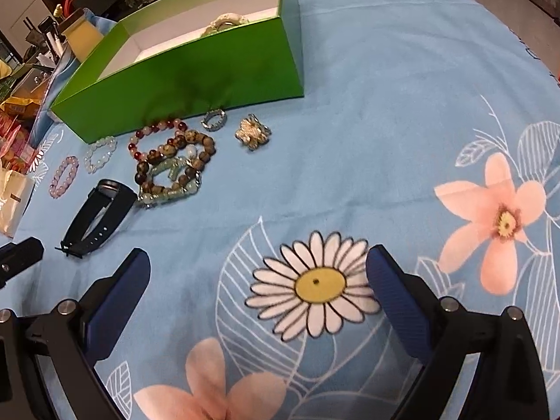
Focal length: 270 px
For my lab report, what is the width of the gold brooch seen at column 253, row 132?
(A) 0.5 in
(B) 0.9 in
B
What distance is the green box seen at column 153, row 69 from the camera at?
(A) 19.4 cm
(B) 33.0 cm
A
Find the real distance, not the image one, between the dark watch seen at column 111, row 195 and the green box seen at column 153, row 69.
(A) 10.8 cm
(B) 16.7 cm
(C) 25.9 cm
A
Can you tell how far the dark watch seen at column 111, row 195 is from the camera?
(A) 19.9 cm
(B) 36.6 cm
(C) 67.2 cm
A
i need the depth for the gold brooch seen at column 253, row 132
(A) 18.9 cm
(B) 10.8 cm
A
